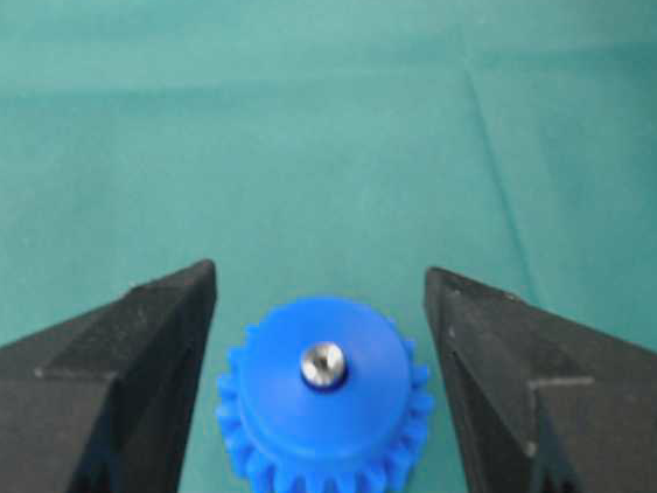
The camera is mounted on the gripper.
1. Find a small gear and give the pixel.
(x=323, y=403)
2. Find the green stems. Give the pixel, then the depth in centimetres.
No green stems in this image
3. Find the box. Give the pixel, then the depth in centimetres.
Not found
